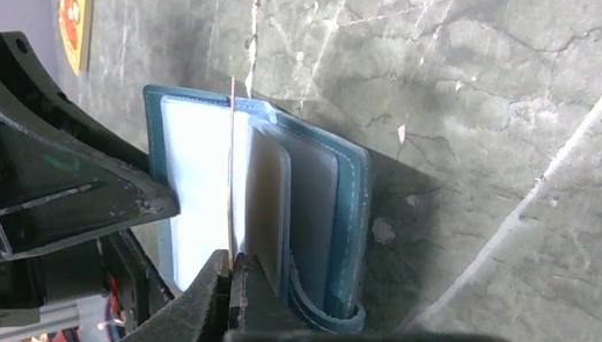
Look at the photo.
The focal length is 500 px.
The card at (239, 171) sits 18.2 centimetres from the camera.
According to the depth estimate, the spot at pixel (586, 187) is 9.8 centimetres from the camera.
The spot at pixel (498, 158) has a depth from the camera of 11.3 centimetres.
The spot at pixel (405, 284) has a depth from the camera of 14.0 centimetres.
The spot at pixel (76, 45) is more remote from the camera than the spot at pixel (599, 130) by 35.3 centimetres.
